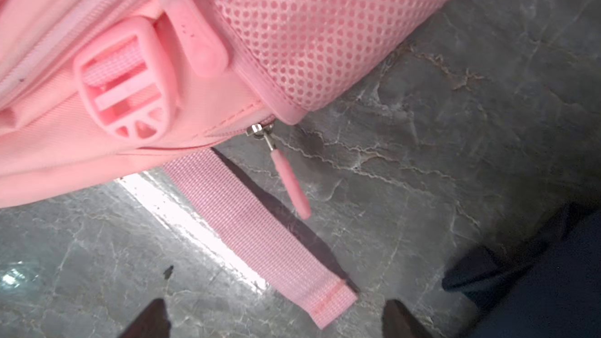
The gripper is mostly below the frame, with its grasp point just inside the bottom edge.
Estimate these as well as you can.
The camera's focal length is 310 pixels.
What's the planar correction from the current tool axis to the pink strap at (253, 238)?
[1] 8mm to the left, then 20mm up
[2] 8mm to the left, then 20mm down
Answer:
[2] 8mm to the left, then 20mm down
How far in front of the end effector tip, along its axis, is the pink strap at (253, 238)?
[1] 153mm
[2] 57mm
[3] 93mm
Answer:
[2] 57mm
